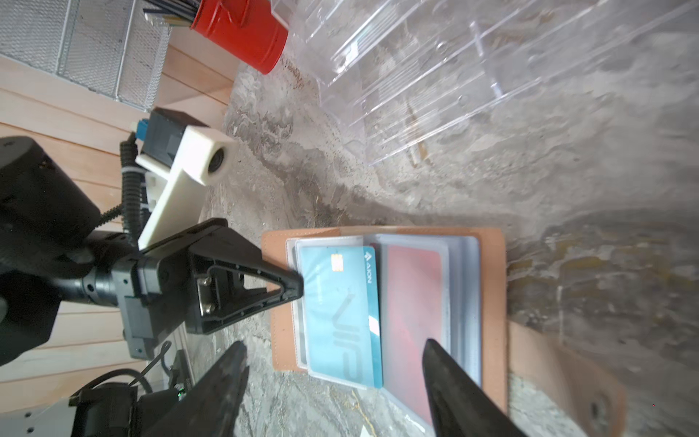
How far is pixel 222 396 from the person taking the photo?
0.07 m

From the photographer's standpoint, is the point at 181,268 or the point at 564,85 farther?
the point at 181,268

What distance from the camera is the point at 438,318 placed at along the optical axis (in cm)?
11.9

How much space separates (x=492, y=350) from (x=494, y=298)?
0.94 inches

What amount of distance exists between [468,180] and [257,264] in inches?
5.63

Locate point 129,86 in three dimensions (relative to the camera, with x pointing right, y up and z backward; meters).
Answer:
(-0.354, 0.208, -0.420)

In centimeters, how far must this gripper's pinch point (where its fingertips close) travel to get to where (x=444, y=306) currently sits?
5.7

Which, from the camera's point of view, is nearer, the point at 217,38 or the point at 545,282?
the point at 545,282

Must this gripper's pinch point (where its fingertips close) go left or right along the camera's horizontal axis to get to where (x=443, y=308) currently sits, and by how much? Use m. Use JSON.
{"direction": "right", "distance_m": 0.051}

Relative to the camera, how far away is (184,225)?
0.17m

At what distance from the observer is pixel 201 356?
16.14 inches

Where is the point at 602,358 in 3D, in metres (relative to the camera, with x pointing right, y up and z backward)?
(0.110, -0.054, -0.100)

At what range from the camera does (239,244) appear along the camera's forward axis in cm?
17.2

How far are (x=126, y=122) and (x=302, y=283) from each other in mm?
559

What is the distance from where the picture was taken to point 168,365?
48.1 cm

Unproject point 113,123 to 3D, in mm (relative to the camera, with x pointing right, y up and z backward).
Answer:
(-437, 170, -481)

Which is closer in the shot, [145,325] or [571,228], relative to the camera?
[571,228]

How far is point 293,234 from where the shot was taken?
169 millimetres

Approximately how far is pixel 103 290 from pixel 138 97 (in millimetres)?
403

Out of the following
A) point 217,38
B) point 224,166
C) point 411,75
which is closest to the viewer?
point 224,166

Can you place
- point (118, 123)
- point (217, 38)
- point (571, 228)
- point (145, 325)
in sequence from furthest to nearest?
point (118, 123)
point (217, 38)
point (145, 325)
point (571, 228)

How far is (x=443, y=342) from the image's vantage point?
117mm

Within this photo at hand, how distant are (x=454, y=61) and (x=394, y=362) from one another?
186 millimetres

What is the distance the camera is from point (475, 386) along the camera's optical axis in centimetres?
6.9

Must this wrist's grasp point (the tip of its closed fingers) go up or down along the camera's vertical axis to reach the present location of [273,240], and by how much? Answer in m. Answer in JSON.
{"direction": "up", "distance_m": 0.035}

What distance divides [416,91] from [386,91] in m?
0.03

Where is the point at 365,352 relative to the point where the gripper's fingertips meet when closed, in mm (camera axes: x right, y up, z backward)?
(17, -26, -51)
